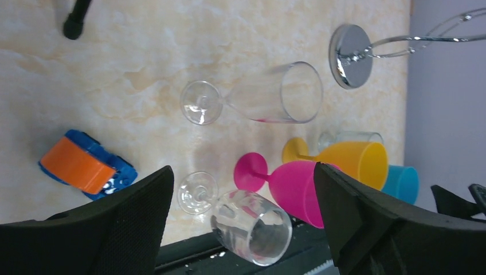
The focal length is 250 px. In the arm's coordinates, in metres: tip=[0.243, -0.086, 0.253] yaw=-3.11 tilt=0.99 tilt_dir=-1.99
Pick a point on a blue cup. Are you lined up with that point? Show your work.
Blue cup: at (402, 184)
Where the gripper would land, going straight down: (152, 148)
Error right in the image ≈ 0.423 m
Error up in the image ≈ -0.075 m
Image right, in the arm's axes = (cos(yaw), sin(yaw)) = (cos(-3.11), sin(-3.11)) = (-1.000, -0.032)
Image up, in the arm's axes = (-sin(yaw), cos(yaw)) = (0.032, -1.000)
Move = error right × image right + error up × image up = 0.423 × (-1.000, -0.032) + (-0.075) × (0.032, -1.000) = (-0.425, 0.061) m
New position = tip + move = (0.243, -0.086) + (-0.425, 0.061) = (-0.182, -0.025) m
Length of the move = √((-0.425)² + 0.061²) = 0.429 m
Lined up (within 0.02 m)? 0.429 ≥ 0.02, so no
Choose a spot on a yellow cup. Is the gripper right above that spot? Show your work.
Yellow cup: at (360, 157)
Where the gripper would land, going straight down: (152, 148)
Error right in the image ≈ 0.247 m
Error up in the image ≈ -0.013 m
Image right, in the arm's axes = (cos(yaw), sin(yaw)) = (cos(-3.11), sin(-3.11)) = (-1.000, -0.032)
Image up, in the arm's axes = (-sin(yaw), cos(yaw)) = (0.032, -1.000)
Move = error right × image right + error up × image up = 0.247 × (-1.000, -0.032) + (-0.013) × (0.032, -1.000) = (-0.247, 0.005) m
New position = tip + move = (0.243, -0.086) + (-0.247, 0.005) = (-0.004, -0.081) m
Length of the move = √((-0.247)² + 0.005²) = 0.247 m
Lined up (within 0.02 m)? 0.247 ≥ 0.02, so no
